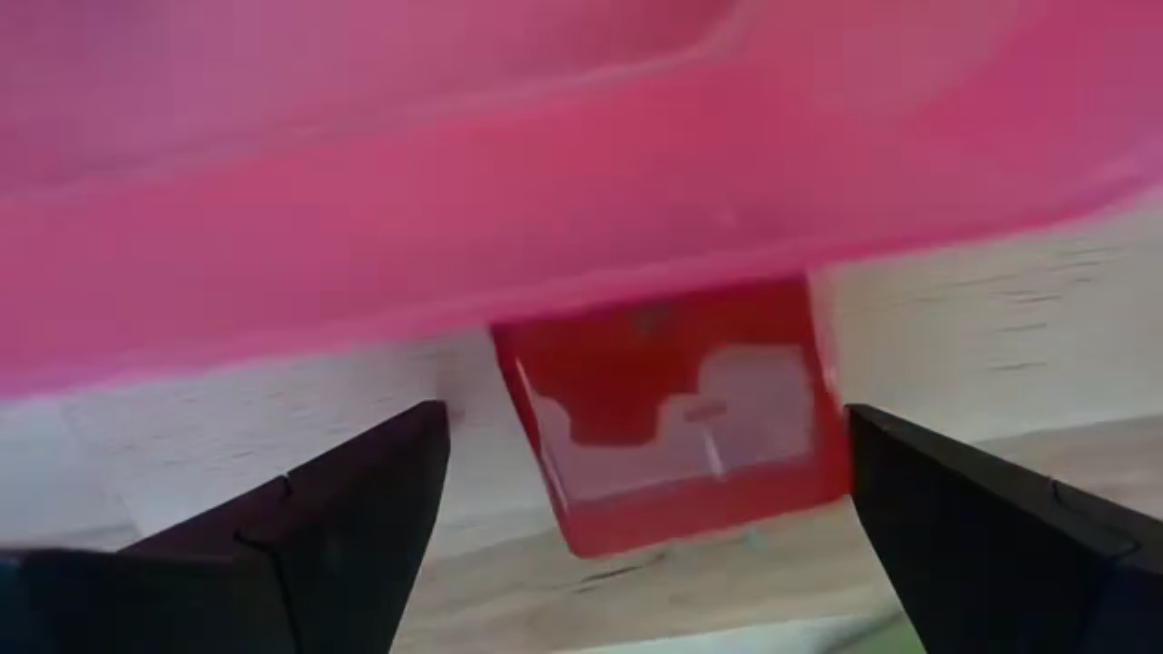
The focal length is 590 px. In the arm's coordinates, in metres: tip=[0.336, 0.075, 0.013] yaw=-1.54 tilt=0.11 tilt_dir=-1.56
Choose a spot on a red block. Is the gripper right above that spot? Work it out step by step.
Red block: at (671, 433)
Spot straight below the gripper: (639, 434)
Error right in the image ≈ 0.000 m
Error up in the image ≈ 0.012 m
Image right, in the arm's axes = (cos(yaw), sin(yaw)) = (cos(-1.54), sin(-1.54)) = (0.031, -1.000)
Image up, in the arm's axes = (-sin(yaw), cos(yaw)) = (1.000, 0.031)
Move = error right × image right + error up × image up = 0.000 × (0.031, -1.000) + 0.012 × (1.000, 0.031) = (0.012, 0.000) m
Target = tip + move = (0.336, 0.075) + (0.012, 0.000) = (0.348, 0.075) m
Distance to move = √(0.012² + 0.000²) = 0.012 m
Lined up (within 0.02 m)? 0.012 < 0.02, so yes
